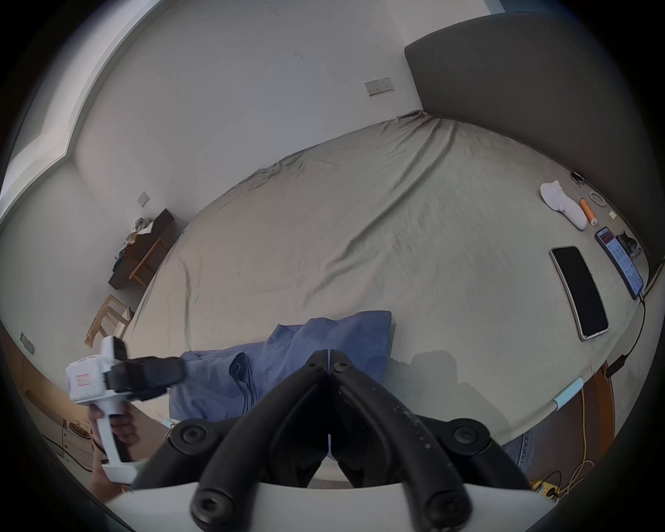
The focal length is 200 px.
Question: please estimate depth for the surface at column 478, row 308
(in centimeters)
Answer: Roughly 20.4 cm.

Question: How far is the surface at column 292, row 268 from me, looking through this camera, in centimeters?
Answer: Depth: 39.3 cm.

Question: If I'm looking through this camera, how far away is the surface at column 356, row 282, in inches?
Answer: 12.2 in or so.

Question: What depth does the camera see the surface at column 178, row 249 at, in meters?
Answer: 0.950 m.

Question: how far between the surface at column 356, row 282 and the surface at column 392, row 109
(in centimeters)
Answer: 134.8 cm or so.

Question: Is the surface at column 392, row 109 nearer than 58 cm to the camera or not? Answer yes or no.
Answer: no

